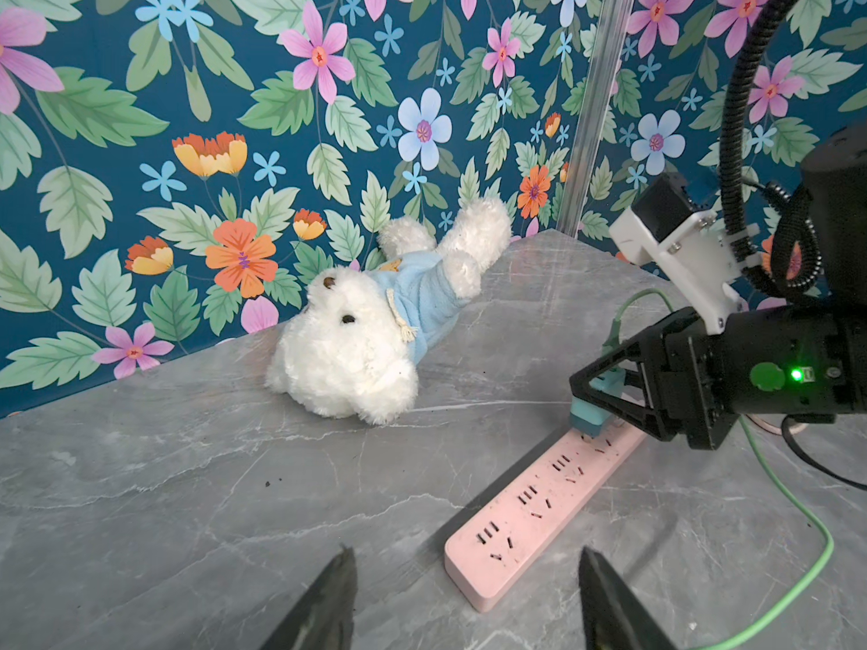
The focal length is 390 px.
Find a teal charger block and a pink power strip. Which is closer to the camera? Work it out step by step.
Teal charger block: pixel (592, 417), depth: about 30.8 cm
Pink power strip: pixel (506, 536), depth: about 26.8 cm
Comparison: 26.8 < 30.8
Closer to the camera: pink power strip
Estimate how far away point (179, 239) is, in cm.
38.4
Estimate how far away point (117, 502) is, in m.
0.29
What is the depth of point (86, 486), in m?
0.30
